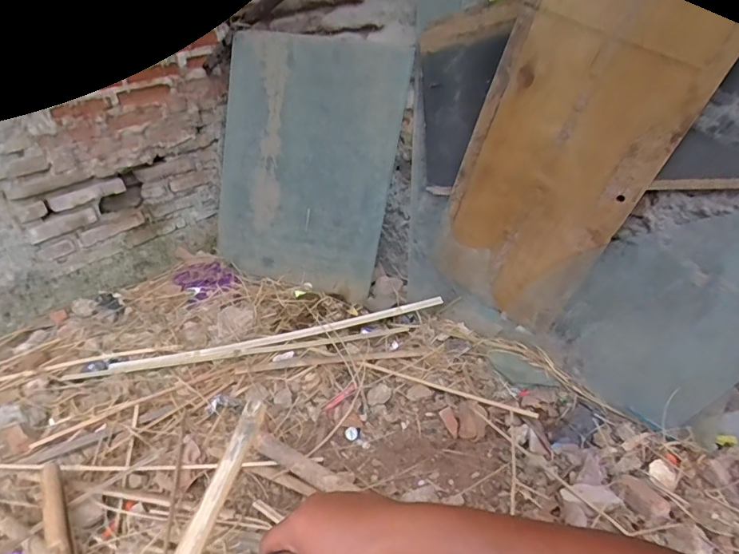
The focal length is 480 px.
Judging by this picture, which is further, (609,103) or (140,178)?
(140,178)

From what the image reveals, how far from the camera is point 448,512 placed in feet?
1.169

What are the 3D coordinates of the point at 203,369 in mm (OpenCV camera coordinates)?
(-432, 240, 1236)

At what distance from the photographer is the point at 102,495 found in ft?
3.009

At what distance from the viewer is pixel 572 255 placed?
110.3 cm

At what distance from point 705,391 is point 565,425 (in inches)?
11.73

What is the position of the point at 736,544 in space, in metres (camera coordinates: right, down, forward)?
(0.590, 0.430, 0.765)

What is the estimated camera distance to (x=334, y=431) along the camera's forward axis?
1079 millimetres

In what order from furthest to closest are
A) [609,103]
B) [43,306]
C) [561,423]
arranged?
[43,306] > [561,423] > [609,103]

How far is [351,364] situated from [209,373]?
1.203 ft

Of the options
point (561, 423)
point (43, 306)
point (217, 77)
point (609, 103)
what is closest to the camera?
point (609, 103)

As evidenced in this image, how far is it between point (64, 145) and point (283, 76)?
0.645m

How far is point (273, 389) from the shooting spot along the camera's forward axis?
1.165 metres

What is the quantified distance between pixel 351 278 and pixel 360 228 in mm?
160

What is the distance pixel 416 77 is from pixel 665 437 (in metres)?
0.983

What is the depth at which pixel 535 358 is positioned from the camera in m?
1.153

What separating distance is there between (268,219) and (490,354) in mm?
827

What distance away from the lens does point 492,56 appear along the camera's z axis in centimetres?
104.5

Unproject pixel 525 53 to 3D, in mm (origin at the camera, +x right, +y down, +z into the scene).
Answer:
(314, -450, 960)

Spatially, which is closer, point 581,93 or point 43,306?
point 581,93

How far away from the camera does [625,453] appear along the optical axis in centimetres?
94.7

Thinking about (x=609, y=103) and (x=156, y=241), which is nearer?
(x=609, y=103)

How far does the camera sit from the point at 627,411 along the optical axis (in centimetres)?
99.3
